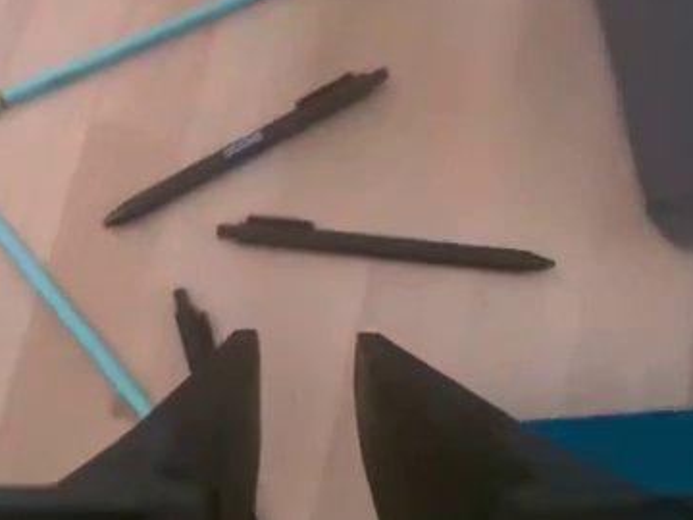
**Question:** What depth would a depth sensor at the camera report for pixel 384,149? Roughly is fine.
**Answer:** 29 centimeters.

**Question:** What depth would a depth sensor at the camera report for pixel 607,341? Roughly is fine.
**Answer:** 29 centimeters.

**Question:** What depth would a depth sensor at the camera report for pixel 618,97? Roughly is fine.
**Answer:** 31 centimeters.

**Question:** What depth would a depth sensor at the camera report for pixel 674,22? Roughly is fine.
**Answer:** 26 centimeters.

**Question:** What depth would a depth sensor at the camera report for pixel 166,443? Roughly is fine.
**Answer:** 6 centimeters.

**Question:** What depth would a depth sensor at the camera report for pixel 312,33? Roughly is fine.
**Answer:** 30 centimeters.

